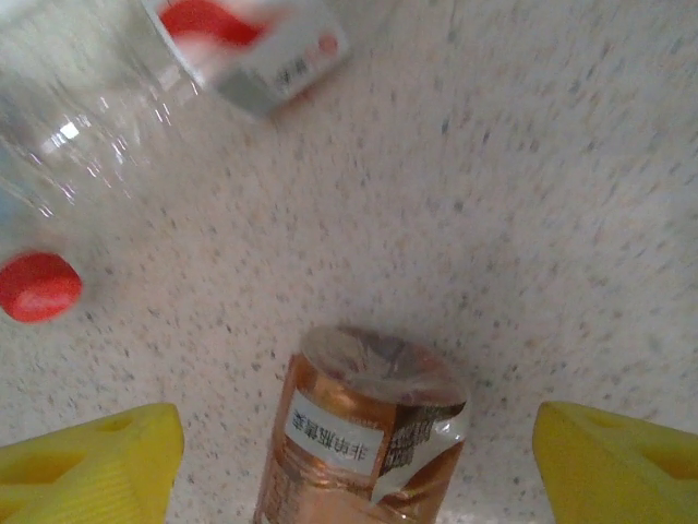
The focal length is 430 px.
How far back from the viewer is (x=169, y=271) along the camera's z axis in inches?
8.00

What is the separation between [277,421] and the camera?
0.13 metres

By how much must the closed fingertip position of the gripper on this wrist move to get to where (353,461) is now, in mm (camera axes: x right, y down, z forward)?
(-1, 17, 21)

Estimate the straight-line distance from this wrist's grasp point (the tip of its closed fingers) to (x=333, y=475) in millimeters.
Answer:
32

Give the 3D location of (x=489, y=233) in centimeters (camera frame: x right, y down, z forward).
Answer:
(5.3, -1.3, 16.2)

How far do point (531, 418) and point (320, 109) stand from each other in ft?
0.49

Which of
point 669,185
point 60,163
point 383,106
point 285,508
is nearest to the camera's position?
point 285,508

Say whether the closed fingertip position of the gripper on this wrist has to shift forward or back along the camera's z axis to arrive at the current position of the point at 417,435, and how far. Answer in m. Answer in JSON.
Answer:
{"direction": "forward", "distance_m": 0.022}

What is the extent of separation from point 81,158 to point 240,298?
4.67 inches

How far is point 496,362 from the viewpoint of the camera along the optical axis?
160mm

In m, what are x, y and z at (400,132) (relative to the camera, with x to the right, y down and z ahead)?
(0.020, -0.054, 0.172)

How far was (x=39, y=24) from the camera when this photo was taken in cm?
16.2

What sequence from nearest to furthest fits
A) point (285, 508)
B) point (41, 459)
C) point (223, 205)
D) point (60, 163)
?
point (41, 459) < point (285, 508) < point (223, 205) < point (60, 163)

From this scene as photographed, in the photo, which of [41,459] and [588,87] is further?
[588,87]

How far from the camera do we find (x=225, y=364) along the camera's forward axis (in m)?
0.19

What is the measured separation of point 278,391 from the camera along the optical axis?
18.5cm

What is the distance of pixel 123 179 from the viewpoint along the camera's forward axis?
0.696ft

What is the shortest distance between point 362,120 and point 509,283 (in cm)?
8.8

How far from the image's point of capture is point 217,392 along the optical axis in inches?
7.64

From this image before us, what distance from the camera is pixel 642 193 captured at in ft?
0.48

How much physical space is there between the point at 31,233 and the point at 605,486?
274 millimetres

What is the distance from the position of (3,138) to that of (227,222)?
0.448 ft

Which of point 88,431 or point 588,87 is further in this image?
point 588,87

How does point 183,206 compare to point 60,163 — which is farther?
point 60,163

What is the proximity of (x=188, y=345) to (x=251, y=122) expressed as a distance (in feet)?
0.35

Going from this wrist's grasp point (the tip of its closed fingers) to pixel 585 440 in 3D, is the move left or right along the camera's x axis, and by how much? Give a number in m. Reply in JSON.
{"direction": "right", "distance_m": 0.040}

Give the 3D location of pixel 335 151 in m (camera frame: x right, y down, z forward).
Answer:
(-0.006, -0.049, 0.180)
